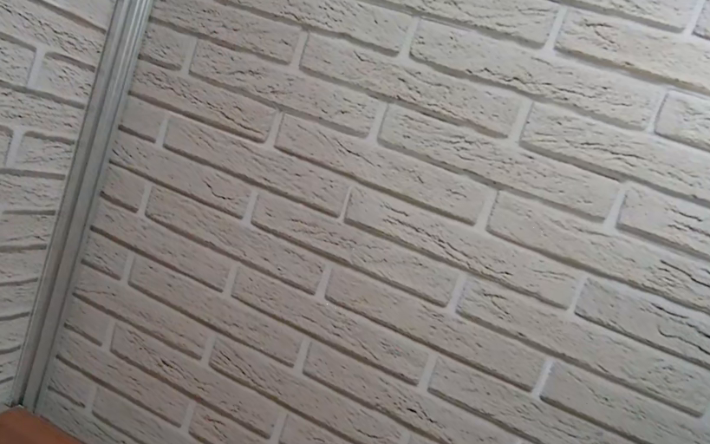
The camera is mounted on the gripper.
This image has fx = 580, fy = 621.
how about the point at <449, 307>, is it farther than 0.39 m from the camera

yes

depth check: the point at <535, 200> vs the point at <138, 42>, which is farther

the point at <138, 42>

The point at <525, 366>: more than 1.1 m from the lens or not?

no

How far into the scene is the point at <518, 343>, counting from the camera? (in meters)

approx. 0.653 m

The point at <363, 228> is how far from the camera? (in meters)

approx. 0.689 m

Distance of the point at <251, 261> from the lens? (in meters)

approx. 0.725 m

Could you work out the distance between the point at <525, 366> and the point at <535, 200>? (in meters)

approx. 0.168 m

